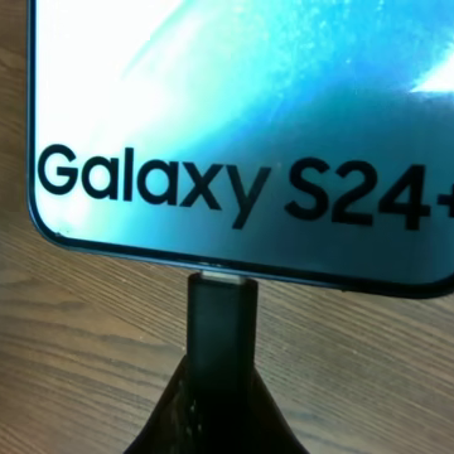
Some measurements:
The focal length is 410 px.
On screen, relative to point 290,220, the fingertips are lower.
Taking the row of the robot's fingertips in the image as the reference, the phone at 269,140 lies above it.
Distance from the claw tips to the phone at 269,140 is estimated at 6 cm.
